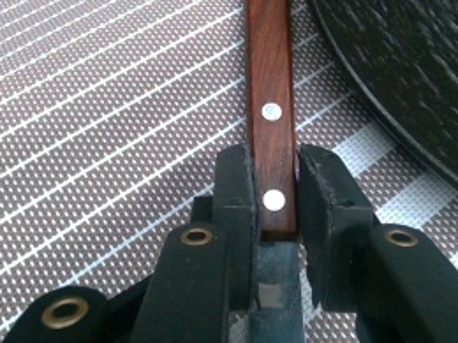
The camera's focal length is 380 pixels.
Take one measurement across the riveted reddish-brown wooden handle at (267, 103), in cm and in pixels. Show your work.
Physical size ≈ 1.1 cm
Endpoints: (248, 104), (291, 103)
Size in pixels = √((291 − 248)² + (104 − 103)²) = 43 px
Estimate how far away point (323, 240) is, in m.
0.076
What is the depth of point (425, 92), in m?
0.110
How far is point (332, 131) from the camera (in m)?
0.123
